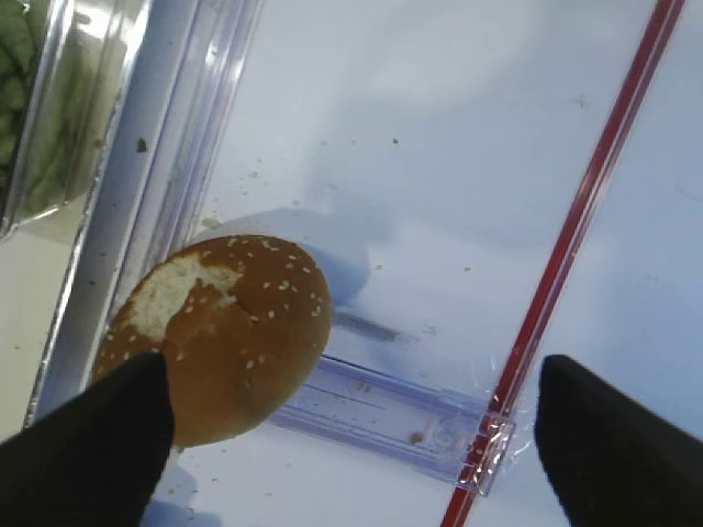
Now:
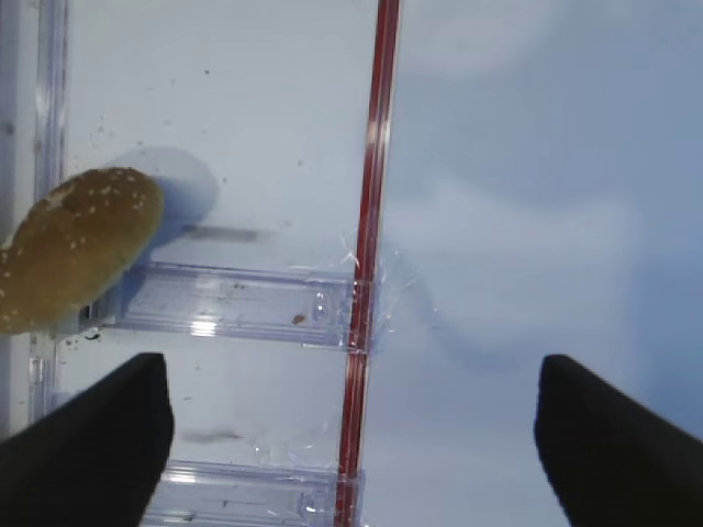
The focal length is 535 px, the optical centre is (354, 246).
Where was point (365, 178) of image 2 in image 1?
[534, 304]
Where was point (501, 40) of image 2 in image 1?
out of view
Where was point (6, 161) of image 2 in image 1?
[127, 183]
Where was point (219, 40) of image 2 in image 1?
[420, 110]
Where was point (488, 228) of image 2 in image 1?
[646, 389]
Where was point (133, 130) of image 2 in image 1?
[291, 186]
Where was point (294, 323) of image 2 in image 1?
[409, 440]
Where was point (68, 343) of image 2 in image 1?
hidden
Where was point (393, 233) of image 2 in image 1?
hidden
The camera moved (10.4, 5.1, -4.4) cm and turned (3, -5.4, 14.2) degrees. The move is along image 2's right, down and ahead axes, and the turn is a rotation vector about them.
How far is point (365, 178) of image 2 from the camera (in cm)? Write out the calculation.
In image 1: (534, 304)
Lens distortion: small
Without the rotation = (534, 304) rotated by (-3, 5.4, -14.2) degrees = (606, 281)
Disparity in x = 606 - 365 = 241 px
Pixels from centre = 606 - 354 = 252 px
Depth = (focal length × move right - pixels from centre × move ahead) / disparity = (535 × 10.4 - 252 × (-4.4)) / 241 = (5564 - (-1108.8)) / 241 = 6672.8 / 241 = 27.7 cm
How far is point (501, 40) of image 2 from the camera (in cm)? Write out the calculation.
In image 1: out of view, so can't triangulate
Estimated depth ≈ 27.0 cm
